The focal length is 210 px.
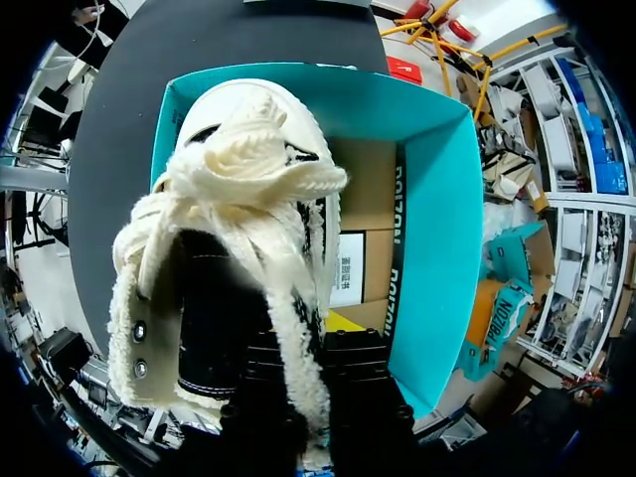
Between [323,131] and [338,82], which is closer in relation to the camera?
[338,82]

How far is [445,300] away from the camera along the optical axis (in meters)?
0.207

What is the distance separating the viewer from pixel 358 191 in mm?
294

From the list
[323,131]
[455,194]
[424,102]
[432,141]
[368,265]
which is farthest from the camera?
[368,265]

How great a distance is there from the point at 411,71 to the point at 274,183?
1.634 metres

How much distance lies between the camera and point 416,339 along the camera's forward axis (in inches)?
9.77

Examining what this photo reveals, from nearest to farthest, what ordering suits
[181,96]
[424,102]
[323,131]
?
[181,96] → [424,102] → [323,131]

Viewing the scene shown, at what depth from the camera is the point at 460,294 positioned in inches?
7.35

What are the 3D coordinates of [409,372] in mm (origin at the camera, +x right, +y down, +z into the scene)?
(138, 207, 250)

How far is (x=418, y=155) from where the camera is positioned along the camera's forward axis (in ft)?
0.805

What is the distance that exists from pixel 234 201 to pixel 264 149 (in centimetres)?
2.3

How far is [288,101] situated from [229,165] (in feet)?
0.201

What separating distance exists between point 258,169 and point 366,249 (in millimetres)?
260

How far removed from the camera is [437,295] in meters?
0.220

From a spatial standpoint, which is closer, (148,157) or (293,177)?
(293,177)

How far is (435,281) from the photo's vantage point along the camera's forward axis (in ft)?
0.737

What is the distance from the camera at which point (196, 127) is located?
3.45 inches

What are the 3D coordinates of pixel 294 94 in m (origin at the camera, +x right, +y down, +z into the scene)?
(-0.023, -0.129, 0.159)

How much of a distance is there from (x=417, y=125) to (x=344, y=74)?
0.136m

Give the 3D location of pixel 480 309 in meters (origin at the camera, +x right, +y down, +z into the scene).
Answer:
(0.929, 0.422, 0.894)

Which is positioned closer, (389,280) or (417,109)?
(417,109)

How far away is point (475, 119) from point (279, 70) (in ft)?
6.115

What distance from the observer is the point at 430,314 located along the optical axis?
228 millimetres
